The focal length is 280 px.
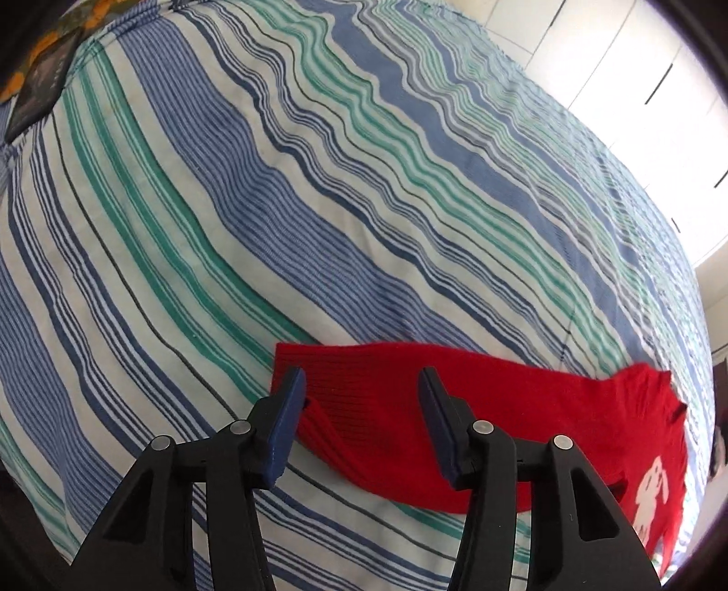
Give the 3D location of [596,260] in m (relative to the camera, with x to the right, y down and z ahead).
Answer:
(0.307, -0.049, 0.266)

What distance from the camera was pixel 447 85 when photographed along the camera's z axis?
29.7cm

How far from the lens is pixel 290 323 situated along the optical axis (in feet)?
0.479

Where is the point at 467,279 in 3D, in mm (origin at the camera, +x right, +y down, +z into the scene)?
(76, -13, 190)

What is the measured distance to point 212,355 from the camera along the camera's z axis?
0.413 feet

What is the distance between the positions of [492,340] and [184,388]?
0.191 meters

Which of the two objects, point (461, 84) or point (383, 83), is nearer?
point (383, 83)

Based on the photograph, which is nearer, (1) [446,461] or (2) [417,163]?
(1) [446,461]

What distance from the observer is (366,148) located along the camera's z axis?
0.646 ft

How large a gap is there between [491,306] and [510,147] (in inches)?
10.22

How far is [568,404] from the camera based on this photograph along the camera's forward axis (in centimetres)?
16.8

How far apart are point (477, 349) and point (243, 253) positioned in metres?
0.157

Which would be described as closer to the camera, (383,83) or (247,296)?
(247,296)

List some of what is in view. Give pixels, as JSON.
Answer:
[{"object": "dark flat packet", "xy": [43, 89]}]

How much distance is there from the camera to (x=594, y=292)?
0.236 metres

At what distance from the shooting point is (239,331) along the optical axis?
13.6 centimetres

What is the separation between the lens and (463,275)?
0.190 m

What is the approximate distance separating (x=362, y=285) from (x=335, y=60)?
0.219 m
